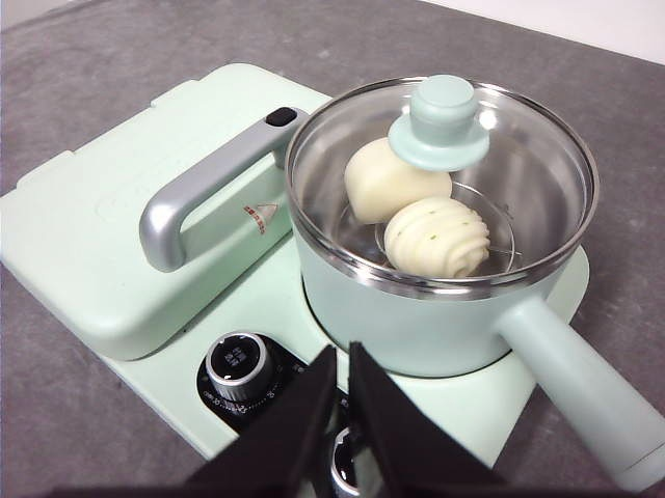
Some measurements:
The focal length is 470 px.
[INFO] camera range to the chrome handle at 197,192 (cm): 26
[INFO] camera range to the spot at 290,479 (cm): 7
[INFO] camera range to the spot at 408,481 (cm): 7
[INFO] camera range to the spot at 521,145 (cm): 28
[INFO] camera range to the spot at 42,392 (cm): 32
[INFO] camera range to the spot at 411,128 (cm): 22
